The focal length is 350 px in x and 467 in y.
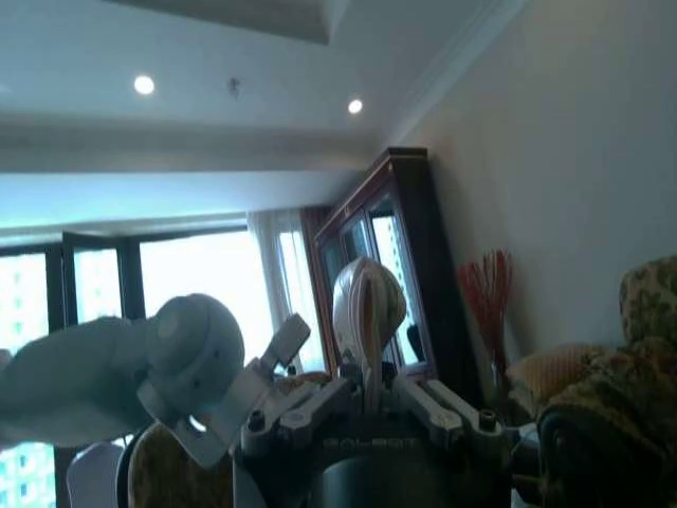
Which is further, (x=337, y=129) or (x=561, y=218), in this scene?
(x=337, y=129)

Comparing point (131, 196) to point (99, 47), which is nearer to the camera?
point (99, 47)

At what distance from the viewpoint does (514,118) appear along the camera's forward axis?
222.8cm

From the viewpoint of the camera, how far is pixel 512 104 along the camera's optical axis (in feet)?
7.334

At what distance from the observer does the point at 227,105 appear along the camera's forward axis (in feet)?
8.256

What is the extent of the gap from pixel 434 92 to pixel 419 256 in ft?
3.416

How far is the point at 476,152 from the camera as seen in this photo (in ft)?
8.222

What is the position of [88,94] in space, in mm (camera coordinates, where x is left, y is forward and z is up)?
(1557, 2098, 765)

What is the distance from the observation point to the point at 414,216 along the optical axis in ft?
8.761

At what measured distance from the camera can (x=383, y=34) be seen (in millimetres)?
2308

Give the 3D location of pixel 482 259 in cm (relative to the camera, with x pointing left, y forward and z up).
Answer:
(-103.3, 250.6, 0.4)

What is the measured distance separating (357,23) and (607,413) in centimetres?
201.7

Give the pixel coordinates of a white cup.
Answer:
(367, 307)

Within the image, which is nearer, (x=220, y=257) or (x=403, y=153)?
(x=403, y=153)

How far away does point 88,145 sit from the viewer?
2353 mm

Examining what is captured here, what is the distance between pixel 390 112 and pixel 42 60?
8.096 ft

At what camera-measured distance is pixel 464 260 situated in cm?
266.1

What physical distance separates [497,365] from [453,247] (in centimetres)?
79.4
